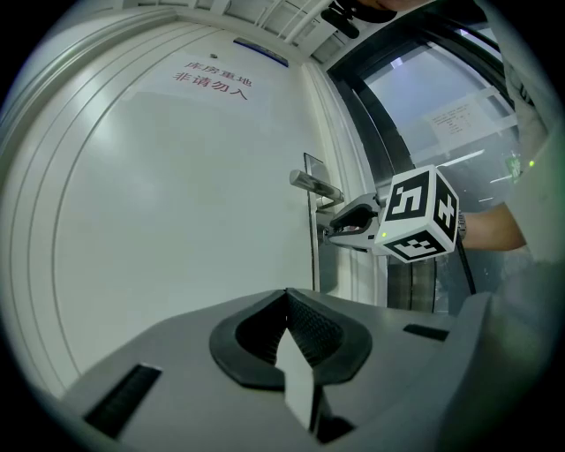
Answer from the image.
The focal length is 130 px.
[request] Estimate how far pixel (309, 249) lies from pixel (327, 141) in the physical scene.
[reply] 0.332 meters
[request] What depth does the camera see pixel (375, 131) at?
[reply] 0.547 meters
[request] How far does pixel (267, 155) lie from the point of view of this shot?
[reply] 0.244 meters
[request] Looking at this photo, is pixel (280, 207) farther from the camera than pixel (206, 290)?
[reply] yep
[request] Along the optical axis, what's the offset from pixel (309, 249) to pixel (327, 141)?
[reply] 0.099 meters
